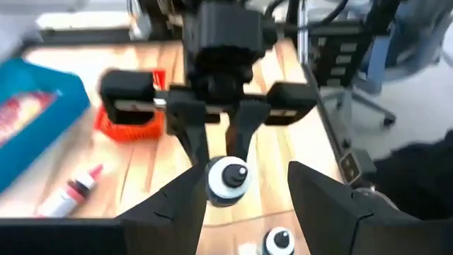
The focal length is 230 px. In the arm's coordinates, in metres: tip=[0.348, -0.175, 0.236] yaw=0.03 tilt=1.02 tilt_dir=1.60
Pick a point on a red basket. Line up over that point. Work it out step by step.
Red basket: pixel (123, 133)
Going straight down, the gripper lands: below the image
Error right in the image ≈ -0.197 m
Error up in the image ≈ 0.193 m
Image right, in the arm's axes = (cos(yaw), sin(yaw)) = (cos(0.03), sin(0.03)) = (1.000, 0.030)
Image up, in the arm's axes = (-sin(yaw), cos(yaw)) = (-0.030, 1.000)
Move = error right × image right + error up × image up = -0.197 × (1.000, 0.030) + 0.193 × (-0.030, 1.000) = (-0.203, 0.187) m
Target = tip + move = (0.348, -0.175) + (-0.203, 0.187) = (0.145, 0.012) m
Distance to move = √((-0.203)² + 0.187²) = 0.276 m
Already lined up (within 0.02 m)? 0.276 ≥ 0.02, so no
